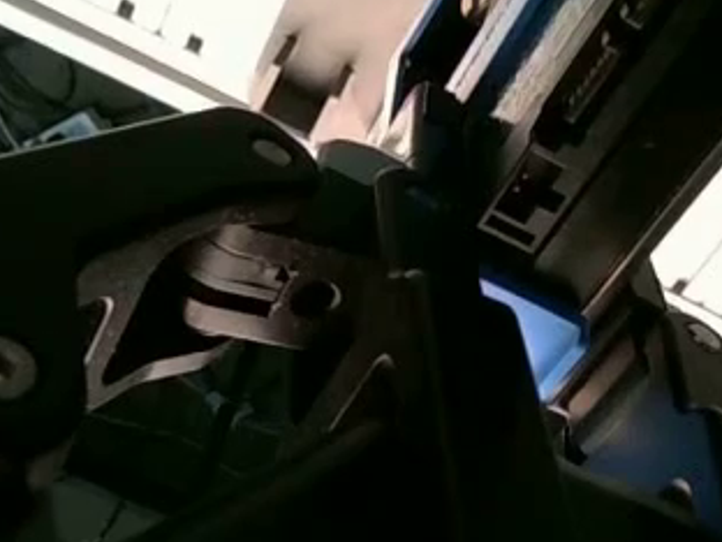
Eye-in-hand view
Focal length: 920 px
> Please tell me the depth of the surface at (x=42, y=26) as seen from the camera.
50 cm.
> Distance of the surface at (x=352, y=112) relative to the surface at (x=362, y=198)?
38 cm.
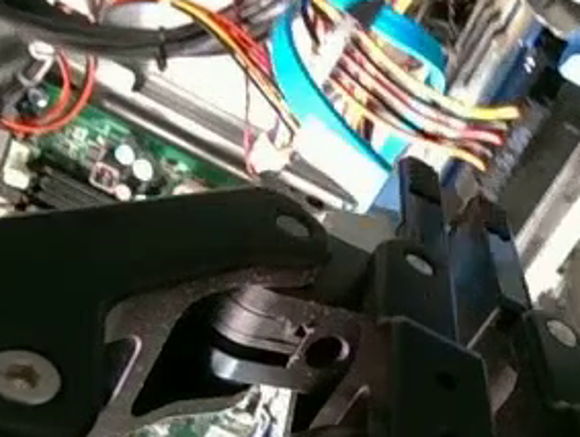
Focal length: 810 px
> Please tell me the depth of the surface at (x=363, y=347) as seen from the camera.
11 cm.
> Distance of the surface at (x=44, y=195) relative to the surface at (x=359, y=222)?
28 cm.
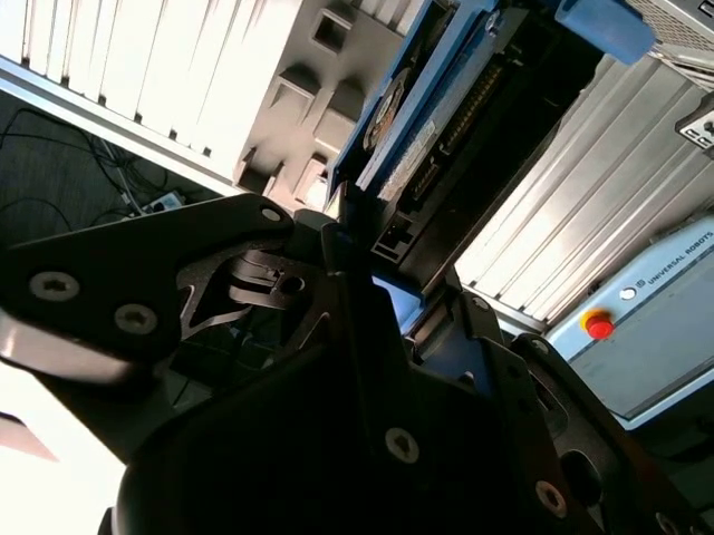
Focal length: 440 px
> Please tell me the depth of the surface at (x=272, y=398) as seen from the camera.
7 cm.
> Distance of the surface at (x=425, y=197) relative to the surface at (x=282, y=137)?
38 cm.
